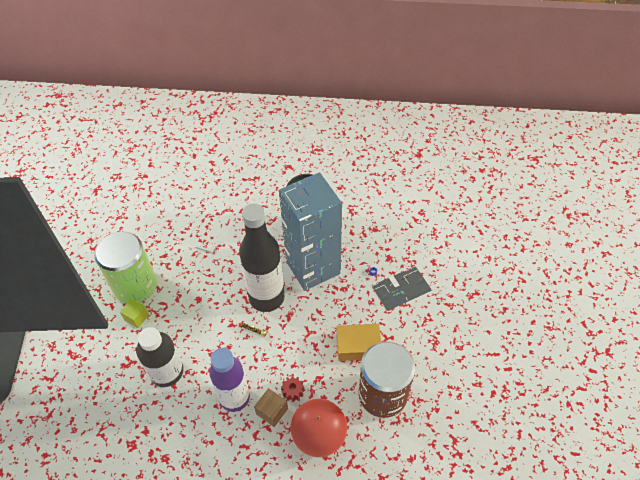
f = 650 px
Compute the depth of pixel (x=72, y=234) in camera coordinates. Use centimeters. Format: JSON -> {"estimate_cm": 116}
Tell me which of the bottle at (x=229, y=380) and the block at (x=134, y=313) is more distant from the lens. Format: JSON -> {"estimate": "block"}
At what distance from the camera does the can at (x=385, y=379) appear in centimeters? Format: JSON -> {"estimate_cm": 88}
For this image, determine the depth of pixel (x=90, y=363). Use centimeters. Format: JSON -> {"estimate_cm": 102}
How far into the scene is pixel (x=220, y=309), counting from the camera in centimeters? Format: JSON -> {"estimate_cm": 107}
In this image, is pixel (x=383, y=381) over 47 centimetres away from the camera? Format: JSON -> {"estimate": true}
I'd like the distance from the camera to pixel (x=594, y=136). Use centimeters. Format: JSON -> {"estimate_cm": 128}
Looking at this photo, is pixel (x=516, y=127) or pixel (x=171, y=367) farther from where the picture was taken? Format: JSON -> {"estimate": "pixel (x=516, y=127)"}
